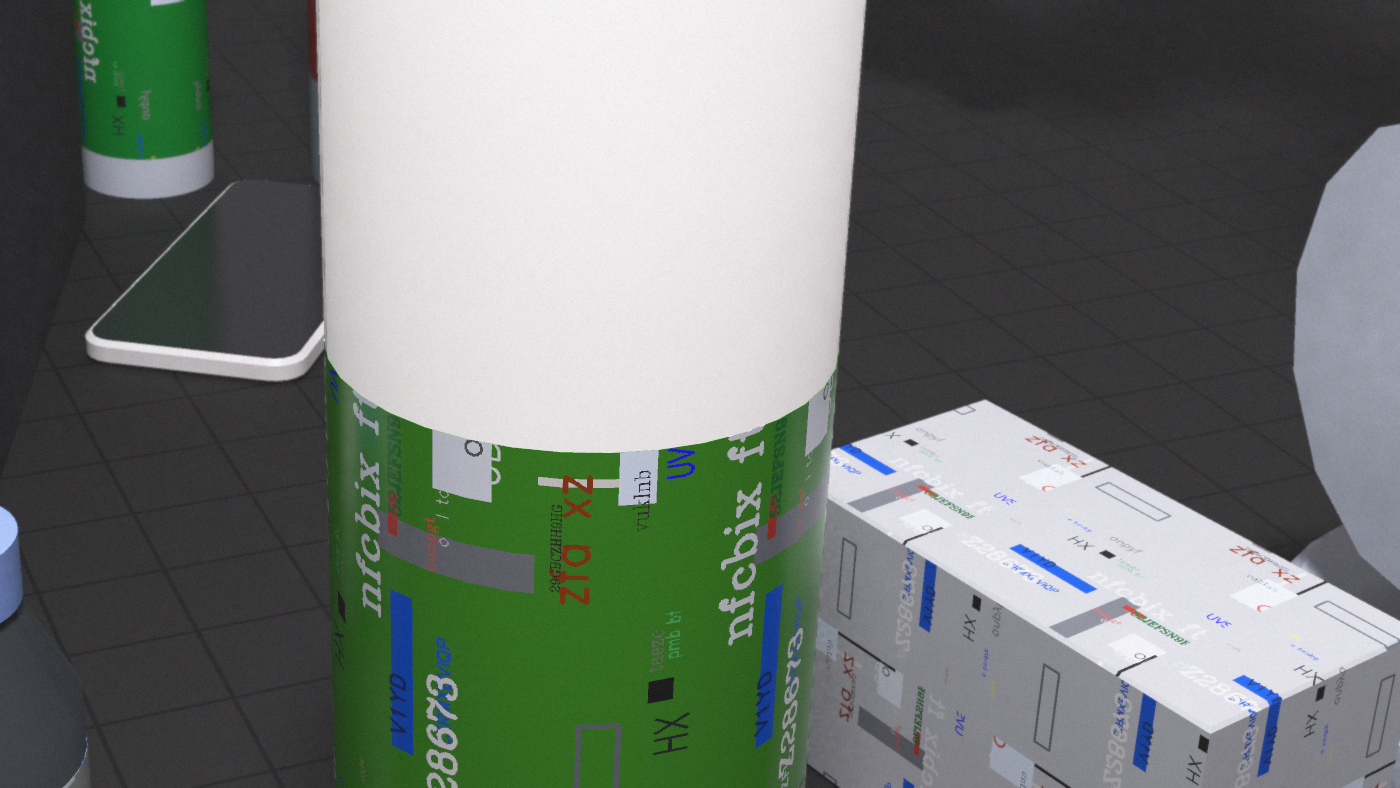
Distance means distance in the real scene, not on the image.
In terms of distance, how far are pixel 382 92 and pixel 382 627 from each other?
3.72 inches

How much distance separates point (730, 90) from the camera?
1.163ft

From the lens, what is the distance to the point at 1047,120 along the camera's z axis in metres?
1.001

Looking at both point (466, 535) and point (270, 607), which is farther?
point (270, 607)

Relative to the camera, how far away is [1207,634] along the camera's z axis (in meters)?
0.492

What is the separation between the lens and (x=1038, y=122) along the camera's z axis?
998 millimetres

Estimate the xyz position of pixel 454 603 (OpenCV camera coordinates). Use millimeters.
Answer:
(-40, 34, 391)

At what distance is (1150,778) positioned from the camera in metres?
0.477

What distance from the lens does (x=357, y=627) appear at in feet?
1.346

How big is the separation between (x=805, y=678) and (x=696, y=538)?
2.08 inches

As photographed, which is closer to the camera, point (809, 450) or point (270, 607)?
point (809, 450)

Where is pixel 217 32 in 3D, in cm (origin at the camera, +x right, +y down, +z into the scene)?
(-21.2, -15.9, 105.6)

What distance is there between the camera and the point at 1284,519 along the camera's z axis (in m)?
0.694

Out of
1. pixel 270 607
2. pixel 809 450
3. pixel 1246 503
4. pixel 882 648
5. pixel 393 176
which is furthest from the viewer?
pixel 1246 503

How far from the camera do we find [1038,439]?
1.868ft

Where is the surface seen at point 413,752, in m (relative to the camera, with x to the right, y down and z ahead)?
(-0.049, 0.061, 0.408)

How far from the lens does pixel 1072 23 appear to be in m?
1.127

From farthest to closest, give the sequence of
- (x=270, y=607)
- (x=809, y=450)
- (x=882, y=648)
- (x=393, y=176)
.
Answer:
(x=270, y=607) → (x=882, y=648) → (x=809, y=450) → (x=393, y=176)

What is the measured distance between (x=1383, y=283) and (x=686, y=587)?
0.724 feet

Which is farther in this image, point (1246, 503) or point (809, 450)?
point (1246, 503)

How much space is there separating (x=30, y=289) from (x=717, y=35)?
43.7 centimetres

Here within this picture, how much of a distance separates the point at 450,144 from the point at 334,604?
101 mm

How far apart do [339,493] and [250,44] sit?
2.207 feet
